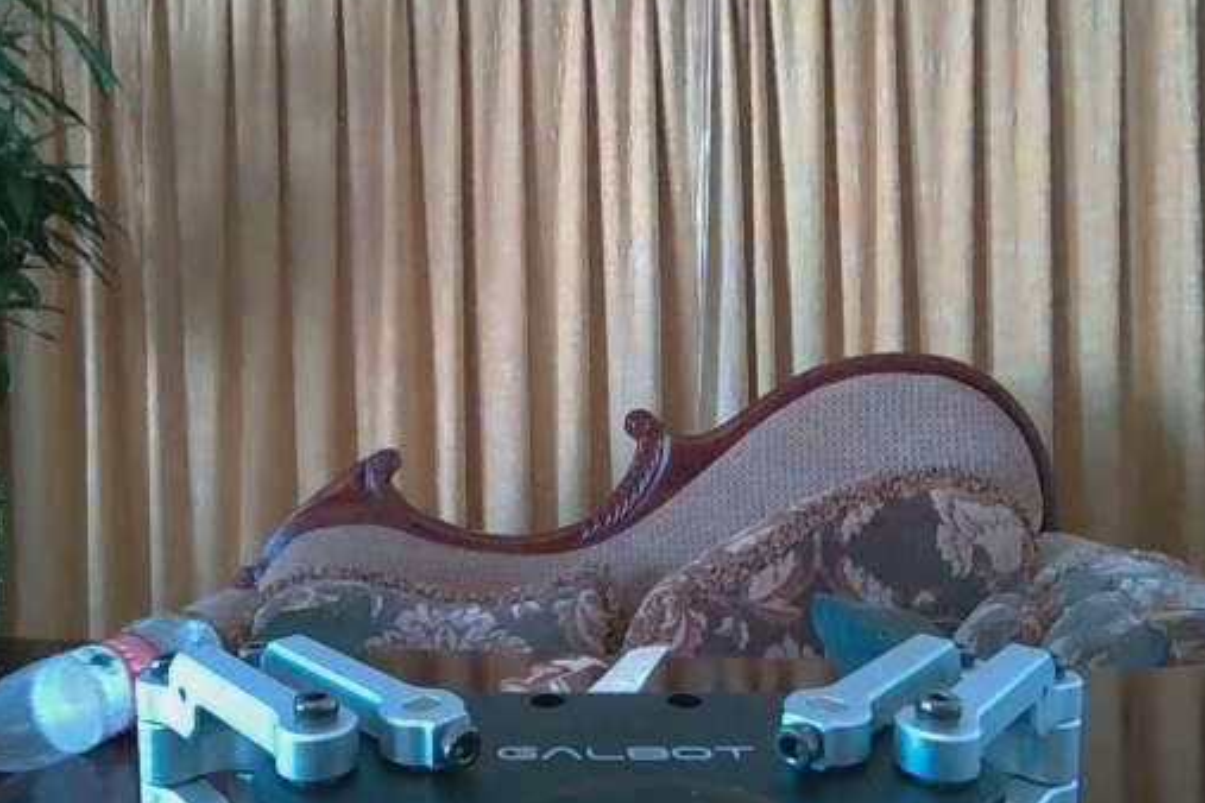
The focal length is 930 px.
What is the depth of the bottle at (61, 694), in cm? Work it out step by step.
Physical size ≈ 5.9 cm
Opposite edges: (48, 660), (83, 748)
Apparent size = sqrt((83 - 48)^2 + (748 - 660)^2) = 95 px
Depth = focal length * physical size / apparent size = 930 * 5.9 / 95 = 57.8 cm
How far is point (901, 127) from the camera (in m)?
2.418
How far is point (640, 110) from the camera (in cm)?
246.2
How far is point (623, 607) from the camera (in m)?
1.774
